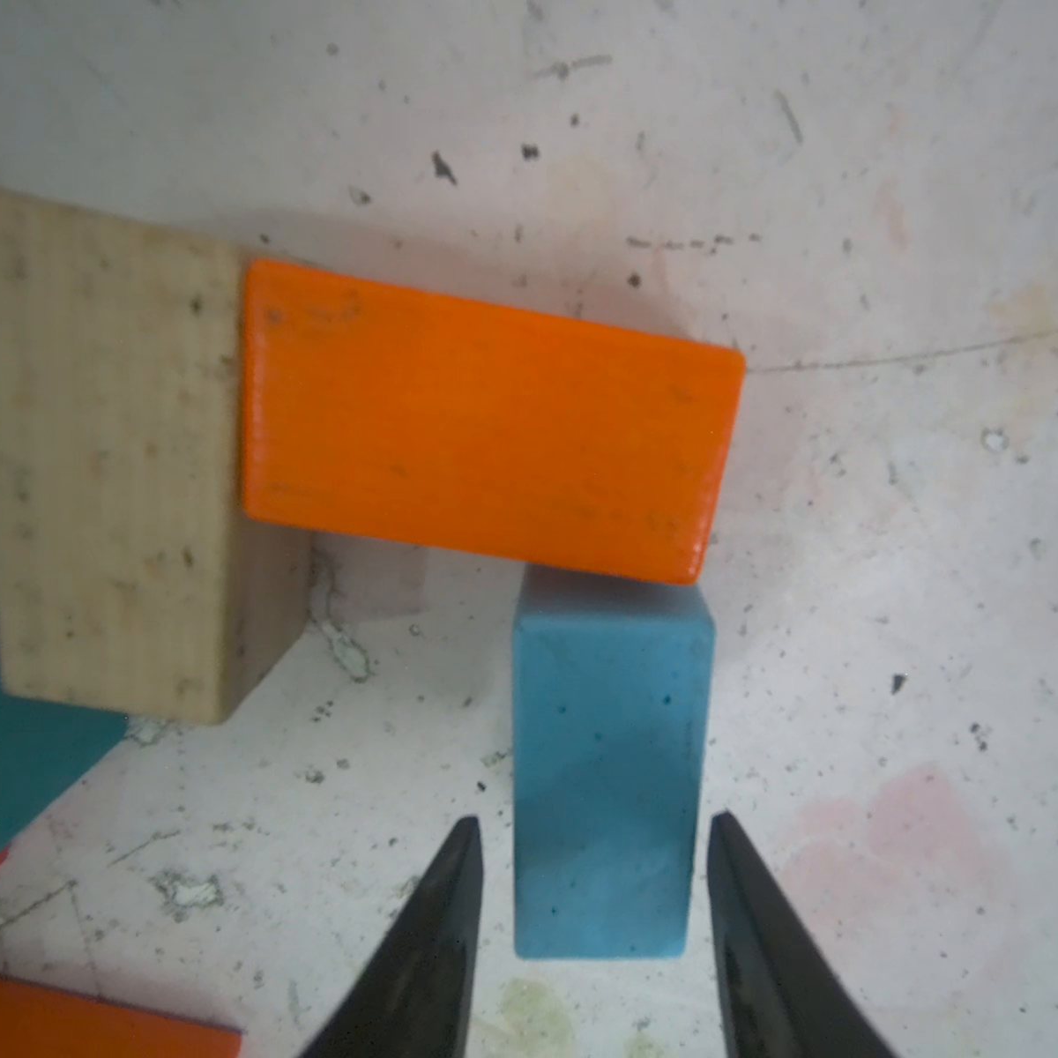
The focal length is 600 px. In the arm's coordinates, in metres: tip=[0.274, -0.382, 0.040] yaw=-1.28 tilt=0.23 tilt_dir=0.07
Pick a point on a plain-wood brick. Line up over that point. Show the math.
Plain-wood brick: at (112, 460)
Spot straight below the gripper: (598, 854)
Gap right in the picture ≈ -0.059 m
Gap up in the picture ≈ 0.061 m
Picture right, in the arm's axes = (cos(yaw), sin(yaw)) = (cos(-1.28), sin(-1.28)) = (0.287, -0.958)
Picture up, in the arm's axes = (-sin(yaw), cos(yaw)) = (0.958, 0.287)
Move = gap right × picture right + gap up × picture up = -0.059 × (0.287, -0.958) + 0.061 × (0.958, 0.287) = (0.042, 0.074) m
Target = tip + move = (0.274, -0.382) + (0.042, 0.074) = (0.316, -0.308) m
Distance to move = √(0.042² + 0.074²) = 0.085 m
Already lined up (within 0.02 m)? 0.085 ≥ 0.02, so no
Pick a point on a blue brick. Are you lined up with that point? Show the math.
Blue brick: at (606, 733)
Spot straight below the gripper: (598, 854)
Gap right in the picture ≈ 0.001 m
Gap up in the picture ≈ 0.023 m
Picture right, in the arm's axes = (cos(yaw), sin(yaw)) = (cos(-1.28), sin(-1.28)) = (0.287, -0.958)
Picture up, in the arm's axes = (-sin(yaw), cos(yaw)) = (0.958, 0.287)
Move = gap right × picture right + gap up × picture up = 0.001 × (0.287, -0.958) + 0.023 × (0.958, 0.287) = (0.022, 0.006) m
Target = tip + move = (0.274, -0.382) + (0.022, 0.006) = (0.296, -0.376) m
Distance to move = √(0.022² + 0.006²) = 0.023 m
Lined up (within 0.02 m)? 0.023 ≥ 0.02, so no
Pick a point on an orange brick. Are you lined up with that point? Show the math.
Orange brick: at (487, 420)
Spot straight below the gripper: (598, 854)
Gap right in the picture ≈ -0.014 m
Gap up in the picture ≈ 0.065 m
Picture right, in the arm's axes = (cos(yaw), sin(yaw)) = (cos(-1.28), sin(-1.28)) = (0.287, -0.958)
Picture up, in the arm's axes = (-sin(yaw), cos(yaw)) = (0.958, 0.287)
Move = gap right × picture right + gap up × picture up = -0.014 × (0.287, -0.958) + 0.065 × (0.958, 0.287) = (0.058, 0.032) m
Target = tip + move = (0.274, -0.382) + (0.058, 0.032) = (0.332, -0.350) m
Distance to move = √(0.058² + 0.032²) = 0.066 m
Lined up (within 0.02 m)? 0.066 ≥ 0.02, so no
